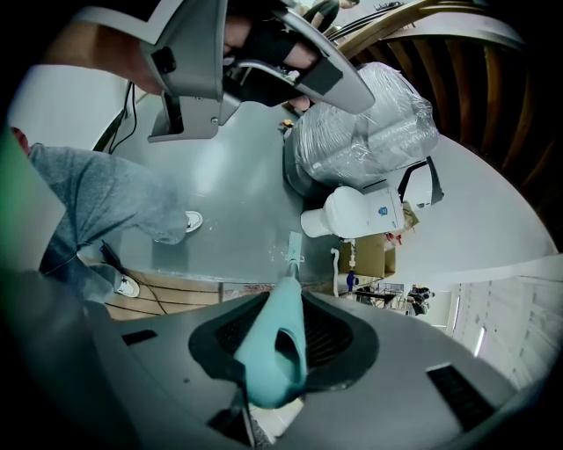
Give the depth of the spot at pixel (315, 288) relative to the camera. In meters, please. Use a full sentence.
The spot at pixel (315, 288) lies at roughly 1.332 meters from the camera.
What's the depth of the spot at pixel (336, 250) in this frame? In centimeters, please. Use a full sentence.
The camera sees the spot at pixel (336, 250) at a depth of 155.5 centimeters.
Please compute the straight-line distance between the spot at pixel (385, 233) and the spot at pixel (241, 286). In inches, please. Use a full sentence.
The 3D distance between the spot at pixel (385, 233) and the spot at pixel (241, 286) comes to 64.6 inches.
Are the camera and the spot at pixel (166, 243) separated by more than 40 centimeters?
yes
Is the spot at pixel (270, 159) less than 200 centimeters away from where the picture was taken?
yes
